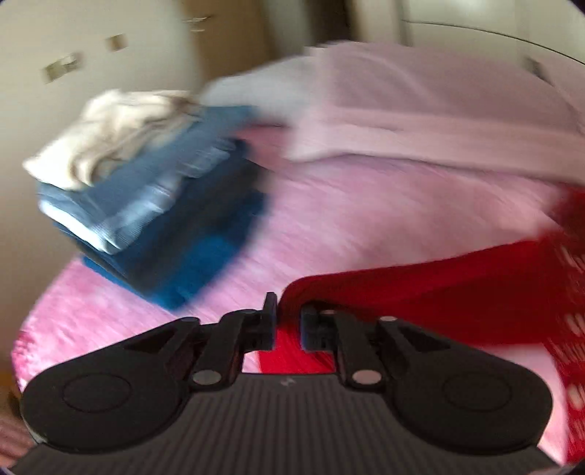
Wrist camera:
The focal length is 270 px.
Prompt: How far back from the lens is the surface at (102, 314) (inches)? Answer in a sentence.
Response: Relative to the camera, the surface at (102, 314) sits at a depth of 12.6in.

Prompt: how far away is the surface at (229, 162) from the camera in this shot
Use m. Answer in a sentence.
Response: From the lens, the surface at (229, 162) is about 0.375m away.

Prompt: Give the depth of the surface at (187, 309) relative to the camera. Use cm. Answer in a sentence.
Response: The camera sees the surface at (187, 309) at a depth of 32.0cm.

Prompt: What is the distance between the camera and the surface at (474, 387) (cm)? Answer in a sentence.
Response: Measured from the camera, the surface at (474, 387) is 4.8cm away.

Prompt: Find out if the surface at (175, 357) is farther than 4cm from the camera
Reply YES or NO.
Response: YES.

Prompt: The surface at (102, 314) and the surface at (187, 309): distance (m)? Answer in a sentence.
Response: The vector from the surface at (102, 314) to the surface at (187, 309) has a length of 0.142m.

